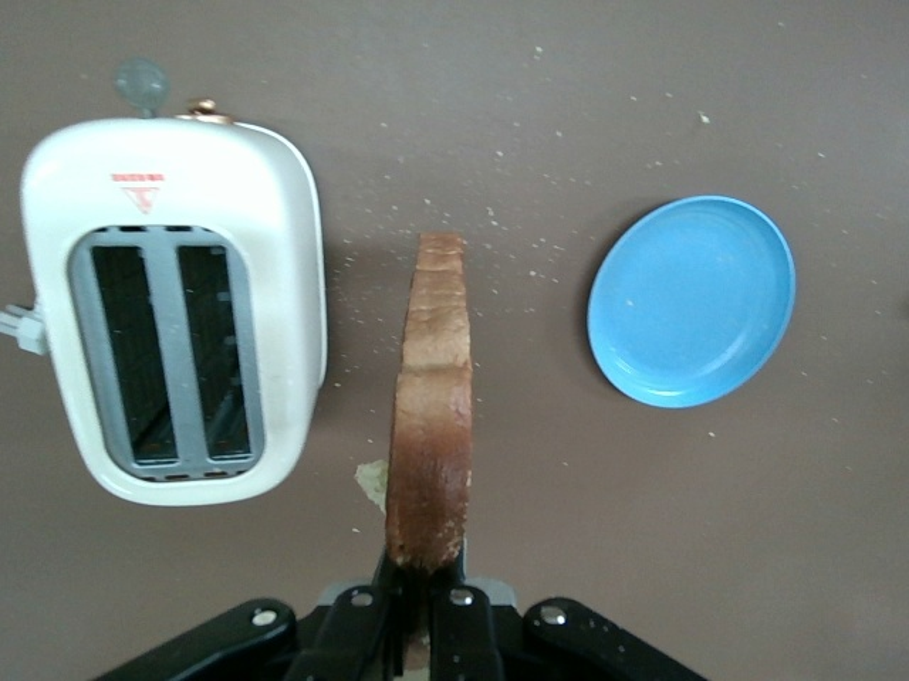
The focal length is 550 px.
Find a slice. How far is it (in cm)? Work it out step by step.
Pixel: (432, 405)
Opposite edges: (393, 401), (471, 405)
Span in pixels = √((471 − 393)² + (405 − 401)²) = 78 px
Real span ≈ 1.8 cm
Depth = focal length × real span ÷ span in pixels = 550 × 1.8 ÷ 78 = 12.7 cm
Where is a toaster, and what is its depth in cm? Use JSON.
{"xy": [178, 305], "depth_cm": 29.4}
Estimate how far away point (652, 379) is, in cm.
52.7
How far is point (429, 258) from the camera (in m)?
0.187
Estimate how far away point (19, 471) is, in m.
0.472
